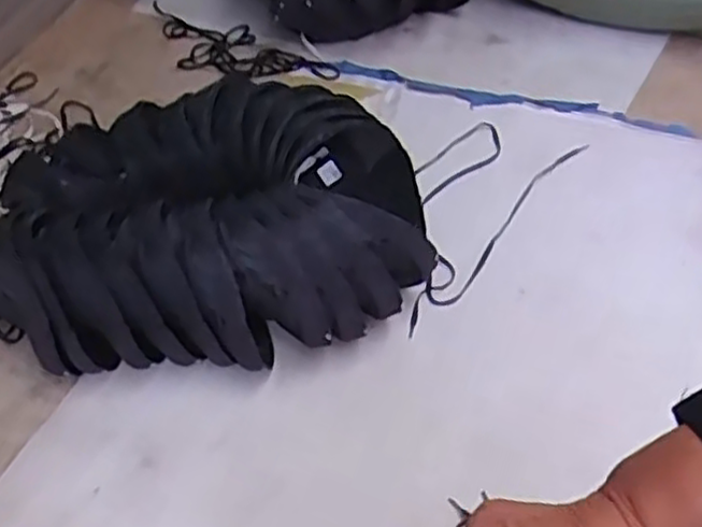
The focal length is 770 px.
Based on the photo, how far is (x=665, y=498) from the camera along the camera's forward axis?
12.61 inches

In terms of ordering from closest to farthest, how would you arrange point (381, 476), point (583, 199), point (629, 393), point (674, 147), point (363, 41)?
1. point (381, 476)
2. point (629, 393)
3. point (583, 199)
4. point (674, 147)
5. point (363, 41)

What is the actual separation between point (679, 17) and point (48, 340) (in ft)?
4.664

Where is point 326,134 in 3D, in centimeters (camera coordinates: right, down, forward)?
(-3.4, -17.6, 106.1)

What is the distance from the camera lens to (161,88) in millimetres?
1506

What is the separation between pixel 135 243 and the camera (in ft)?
3.271

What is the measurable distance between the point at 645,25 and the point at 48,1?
1.300 m

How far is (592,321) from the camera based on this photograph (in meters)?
1.047

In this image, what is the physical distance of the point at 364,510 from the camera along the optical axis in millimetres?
883

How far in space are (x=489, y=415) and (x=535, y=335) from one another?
5.28 inches

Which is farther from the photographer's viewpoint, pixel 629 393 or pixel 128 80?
pixel 128 80

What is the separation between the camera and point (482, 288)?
3.510 feet

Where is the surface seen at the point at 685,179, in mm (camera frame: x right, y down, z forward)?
(545, -138, 1245)

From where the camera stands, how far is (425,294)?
1.070 meters

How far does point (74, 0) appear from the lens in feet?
5.523

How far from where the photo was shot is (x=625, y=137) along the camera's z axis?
1.323 meters

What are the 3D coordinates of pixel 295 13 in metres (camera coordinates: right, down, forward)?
(-0.110, -0.493, 1.527)

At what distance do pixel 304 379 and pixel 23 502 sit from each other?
0.345 meters

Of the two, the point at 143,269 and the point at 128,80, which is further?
the point at 128,80

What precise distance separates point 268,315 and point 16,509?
0.355 metres

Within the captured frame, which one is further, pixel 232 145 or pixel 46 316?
pixel 232 145

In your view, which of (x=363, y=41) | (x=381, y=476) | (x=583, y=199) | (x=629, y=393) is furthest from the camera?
(x=363, y=41)

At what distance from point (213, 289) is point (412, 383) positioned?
281 mm
